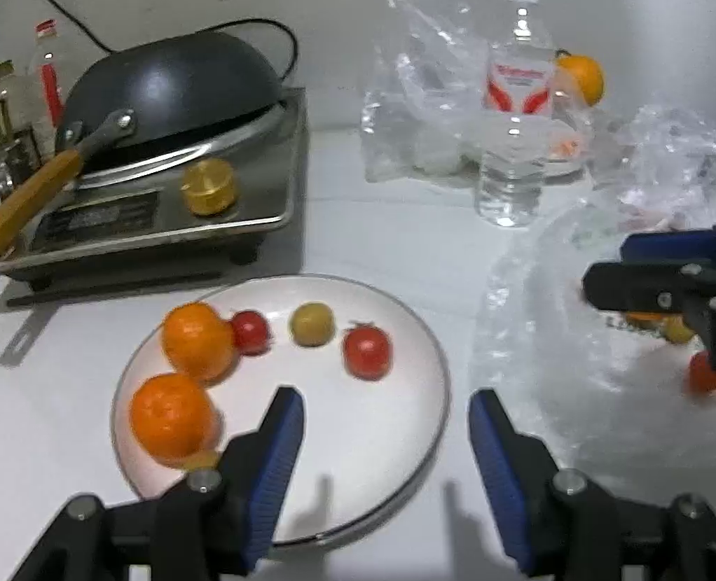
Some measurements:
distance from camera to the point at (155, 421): 0.175 m
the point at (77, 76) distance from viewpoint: 0.498 m
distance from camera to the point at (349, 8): 0.556 m
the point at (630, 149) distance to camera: 0.336 m
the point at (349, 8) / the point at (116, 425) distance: 0.631 m
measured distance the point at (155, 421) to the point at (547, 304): 0.248 m
